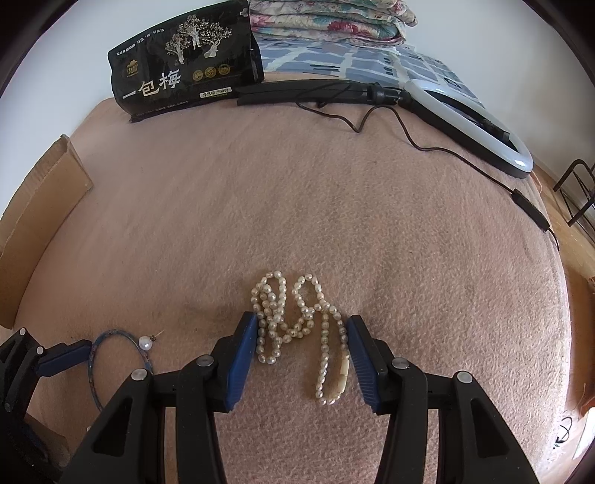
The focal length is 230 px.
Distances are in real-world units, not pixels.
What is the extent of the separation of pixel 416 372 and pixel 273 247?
4.15 inches

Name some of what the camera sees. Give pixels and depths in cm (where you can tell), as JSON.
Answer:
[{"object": "black snack bag", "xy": [185, 85], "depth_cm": 22.2}, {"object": "ring light", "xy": [472, 122]}, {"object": "tangled pearl necklace", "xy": [297, 324]}]

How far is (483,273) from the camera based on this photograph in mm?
131

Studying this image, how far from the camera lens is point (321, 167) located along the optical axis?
0.579 feet

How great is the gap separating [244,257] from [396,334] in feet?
0.330

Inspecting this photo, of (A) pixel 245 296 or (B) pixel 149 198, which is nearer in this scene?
(A) pixel 245 296

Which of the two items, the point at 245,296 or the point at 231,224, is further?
the point at 231,224

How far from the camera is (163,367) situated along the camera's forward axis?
0.105 metres

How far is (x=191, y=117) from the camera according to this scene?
0.234m

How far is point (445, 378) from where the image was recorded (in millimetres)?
69

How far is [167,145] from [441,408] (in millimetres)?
310

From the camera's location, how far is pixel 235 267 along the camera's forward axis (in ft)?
0.442

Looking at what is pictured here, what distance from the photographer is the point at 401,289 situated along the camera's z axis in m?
0.127

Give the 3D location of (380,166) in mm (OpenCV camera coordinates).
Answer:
(71, -80, 179)

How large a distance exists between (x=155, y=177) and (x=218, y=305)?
0.490 feet

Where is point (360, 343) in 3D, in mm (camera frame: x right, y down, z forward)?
(27, 38, 94)

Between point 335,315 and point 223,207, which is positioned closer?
point 335,315

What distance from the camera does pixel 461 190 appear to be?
0.171m
